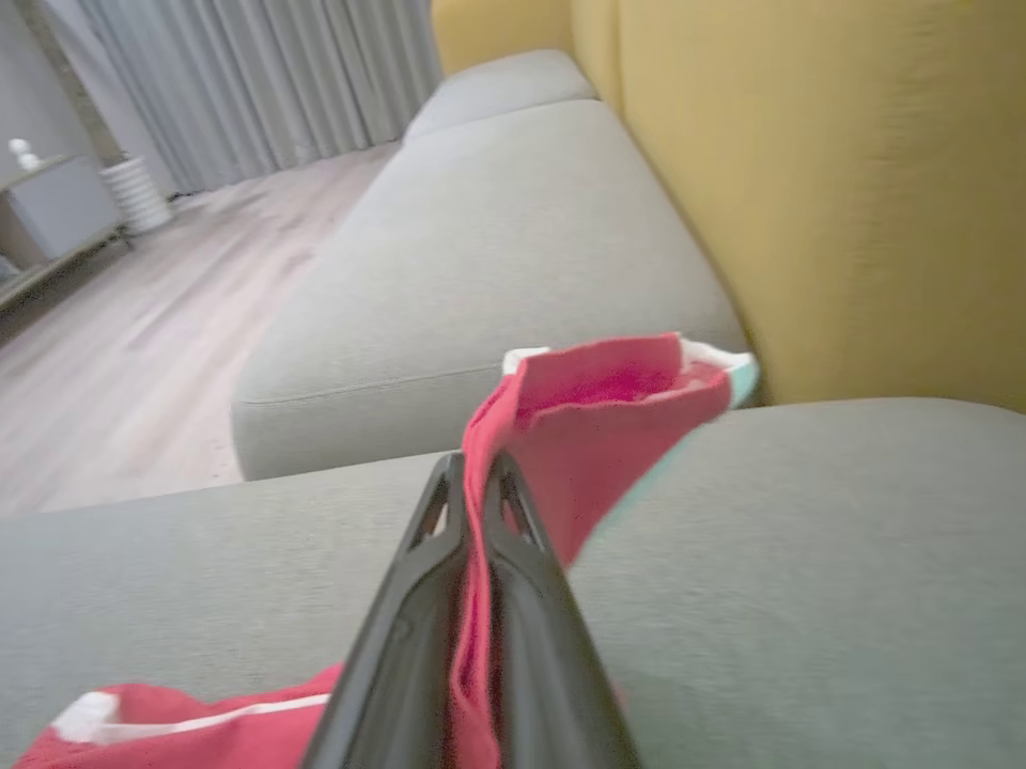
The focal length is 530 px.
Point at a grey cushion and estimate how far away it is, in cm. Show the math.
Location: (510, 244)
Opposite edges: (254, 354), (675, 211)
Size in pixels = sqrt((675 - 254)^2 + (354 - 211)^2) = 445 px
Physical size: about 54.2 cm
Depth = focal length * physical size / size in pixels = 530 * 54.2 / 445 = 64.6 cm
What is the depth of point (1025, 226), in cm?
31.6
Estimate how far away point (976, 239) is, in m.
0.33
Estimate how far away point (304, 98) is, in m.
3.14
